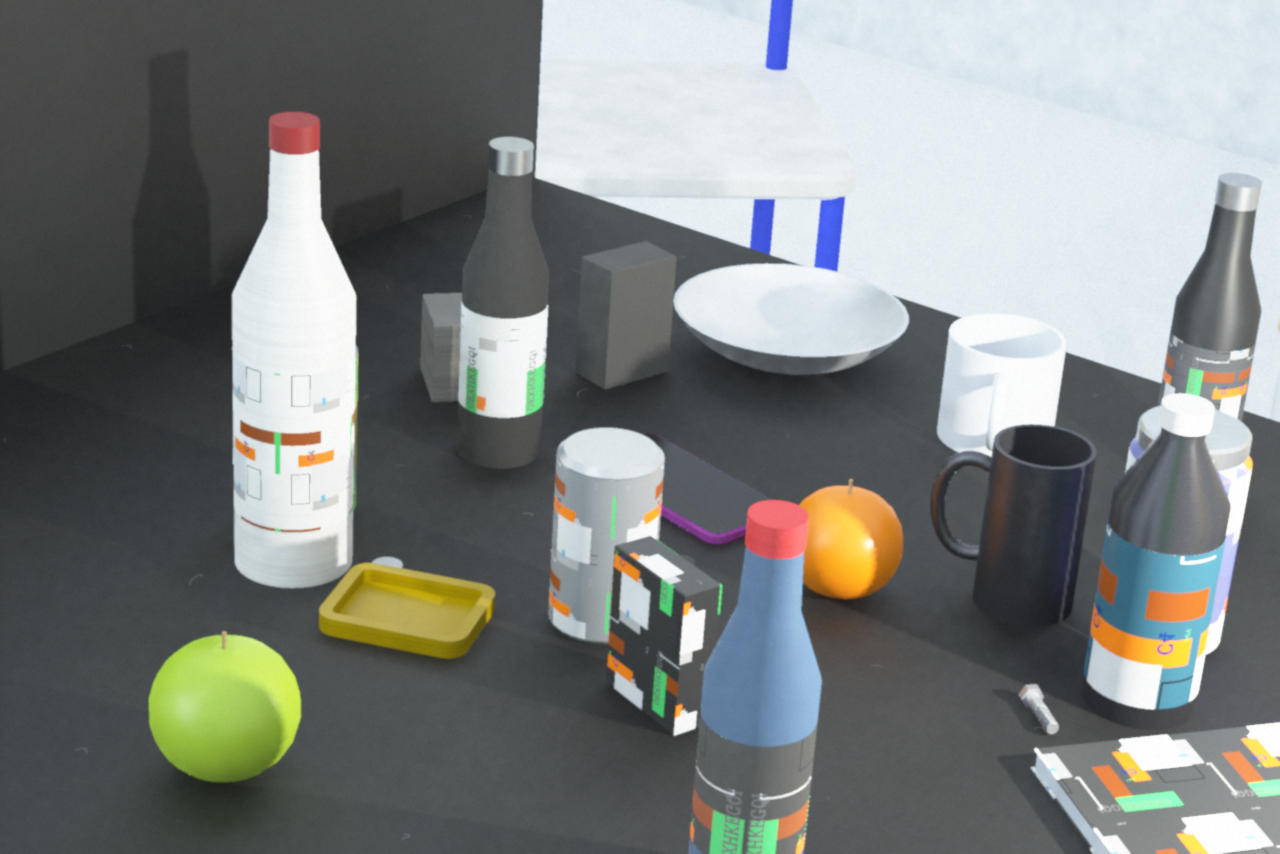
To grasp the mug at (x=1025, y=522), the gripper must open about 0.10 metres.
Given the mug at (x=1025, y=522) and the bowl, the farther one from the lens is the bowl.
